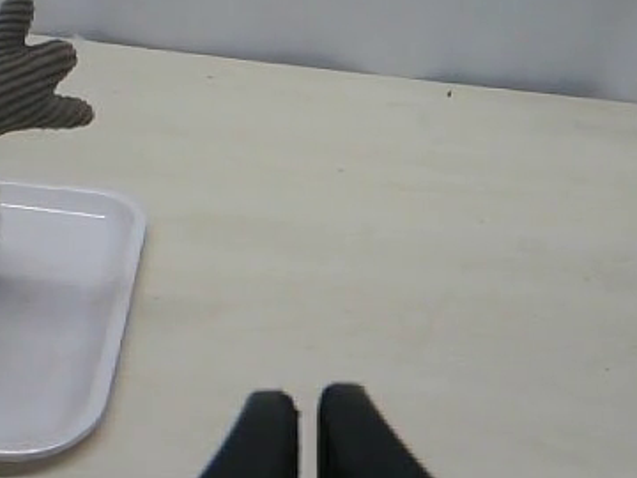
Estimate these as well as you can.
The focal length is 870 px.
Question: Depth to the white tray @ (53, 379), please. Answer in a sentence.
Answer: The distance from the camera to the white tray @ (53, 379) is 377 mm.

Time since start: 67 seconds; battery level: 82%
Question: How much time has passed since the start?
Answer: 67 seconds

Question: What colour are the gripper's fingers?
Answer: The gripper's fingers are black.

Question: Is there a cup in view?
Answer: No, there isn't.

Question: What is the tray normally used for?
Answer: It is normally used for holding or carrying things.

